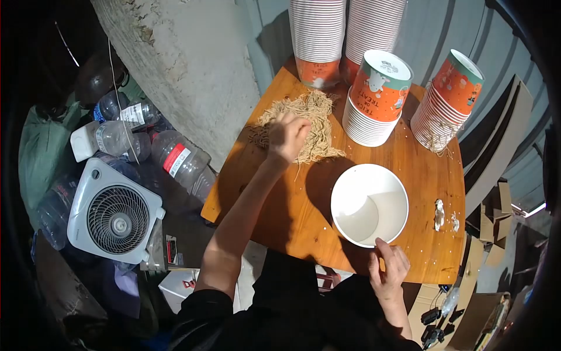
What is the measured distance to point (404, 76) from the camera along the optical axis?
302 mm

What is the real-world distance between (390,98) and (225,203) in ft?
1.638

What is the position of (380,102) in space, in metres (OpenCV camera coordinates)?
(0.226, -0.155, 0.354)

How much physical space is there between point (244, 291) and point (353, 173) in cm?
103.7

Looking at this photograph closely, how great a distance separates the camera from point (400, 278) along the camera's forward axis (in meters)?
0.222

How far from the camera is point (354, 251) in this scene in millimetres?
370

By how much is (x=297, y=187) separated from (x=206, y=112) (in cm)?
53.0

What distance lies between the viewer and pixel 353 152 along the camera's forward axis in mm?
505

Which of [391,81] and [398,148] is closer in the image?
[391,81]

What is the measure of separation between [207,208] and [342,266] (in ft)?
1.285

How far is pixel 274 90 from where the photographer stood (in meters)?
0.649

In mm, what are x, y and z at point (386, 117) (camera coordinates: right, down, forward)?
(260, -130, 387)

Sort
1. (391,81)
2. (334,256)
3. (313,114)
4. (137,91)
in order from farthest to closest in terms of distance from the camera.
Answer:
(137,91), (313,114), (334,256), (391,81)

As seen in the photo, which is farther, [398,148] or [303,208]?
[398,148]

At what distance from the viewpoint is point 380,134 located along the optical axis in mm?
471

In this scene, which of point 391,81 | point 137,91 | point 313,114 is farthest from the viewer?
point 137,91

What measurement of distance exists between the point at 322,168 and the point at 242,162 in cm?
23.4

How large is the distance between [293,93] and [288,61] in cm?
26.8

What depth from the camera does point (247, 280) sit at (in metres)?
0.957

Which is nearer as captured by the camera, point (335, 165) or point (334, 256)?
point (334, 256)

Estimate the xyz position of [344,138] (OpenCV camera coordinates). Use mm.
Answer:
(190, -95, 527)

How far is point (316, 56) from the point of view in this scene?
48.5cm

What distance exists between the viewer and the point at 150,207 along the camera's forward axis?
53.2 cm
